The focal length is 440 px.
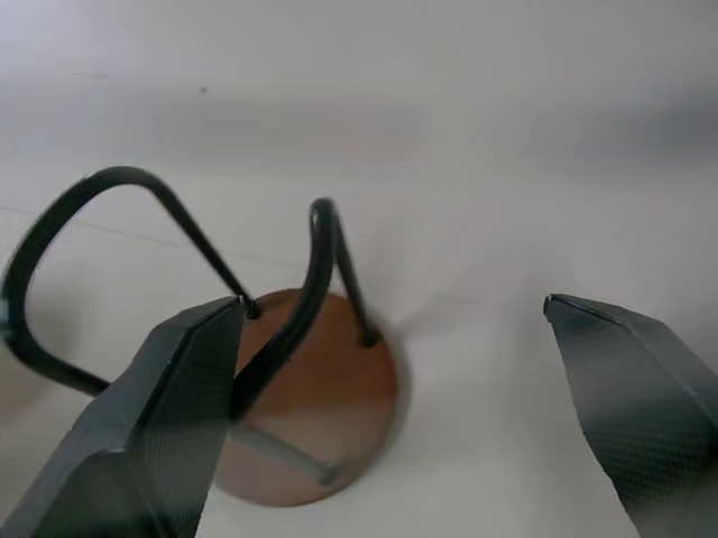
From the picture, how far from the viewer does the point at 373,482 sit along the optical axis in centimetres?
19.3

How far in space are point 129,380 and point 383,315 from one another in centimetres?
17.3

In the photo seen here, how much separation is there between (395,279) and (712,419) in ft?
0.599

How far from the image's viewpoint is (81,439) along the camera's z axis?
0.058 metres

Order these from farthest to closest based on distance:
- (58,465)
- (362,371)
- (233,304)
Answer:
1. (362,371)
2. (233,304)
3. (58,465)

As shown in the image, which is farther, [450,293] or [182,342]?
[450,293]

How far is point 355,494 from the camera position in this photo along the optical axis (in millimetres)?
192

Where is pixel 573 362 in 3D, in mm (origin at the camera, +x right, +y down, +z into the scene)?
(45, 19, 89)

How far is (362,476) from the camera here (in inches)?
7.66

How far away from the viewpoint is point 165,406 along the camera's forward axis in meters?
0.062

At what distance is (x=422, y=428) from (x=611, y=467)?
13.0 cm

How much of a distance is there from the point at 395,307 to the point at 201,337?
164 millimetres

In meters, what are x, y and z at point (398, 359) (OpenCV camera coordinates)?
(0.023, 0.045, 0.218)

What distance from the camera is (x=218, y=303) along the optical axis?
93 mm

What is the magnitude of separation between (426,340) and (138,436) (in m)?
0.177

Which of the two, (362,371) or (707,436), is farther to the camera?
(362,371)

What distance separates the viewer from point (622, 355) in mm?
74

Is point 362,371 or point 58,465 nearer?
point 58,465

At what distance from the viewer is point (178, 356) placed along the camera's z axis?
0.068 m

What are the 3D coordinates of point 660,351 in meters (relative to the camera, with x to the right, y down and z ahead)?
(0.048, 0.013, 0.068)

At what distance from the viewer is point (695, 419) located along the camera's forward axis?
0.061 metres

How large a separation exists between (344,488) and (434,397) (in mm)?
57

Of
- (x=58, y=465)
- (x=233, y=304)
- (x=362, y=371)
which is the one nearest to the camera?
(x=58, y=465)
